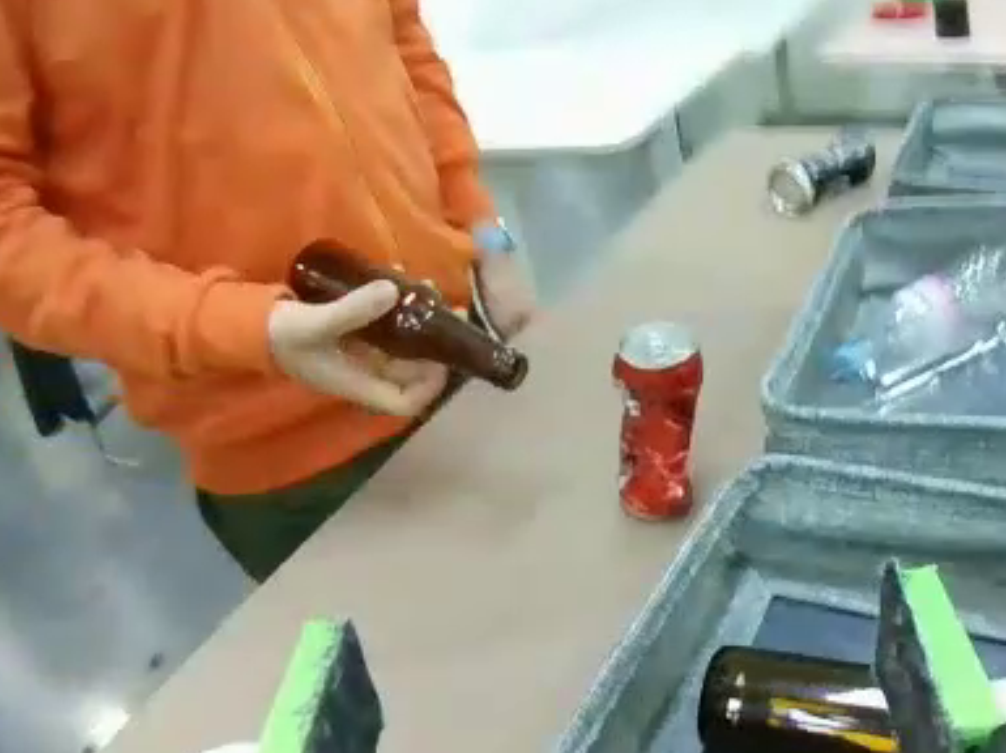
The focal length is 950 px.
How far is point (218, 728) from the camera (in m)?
0.53
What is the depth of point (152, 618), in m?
1.94
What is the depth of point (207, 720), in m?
0.54
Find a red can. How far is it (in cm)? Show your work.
Position in the image: (657, 419)
Endpoints: (657, 322), (657, 521)
Span in pixels = 521 - 322 = 199 px
Actual span ≈ 13.0 cm
Depth = focal length × actual span / span in pixels = 950 × 13.0 / 199 = 62.1 cm
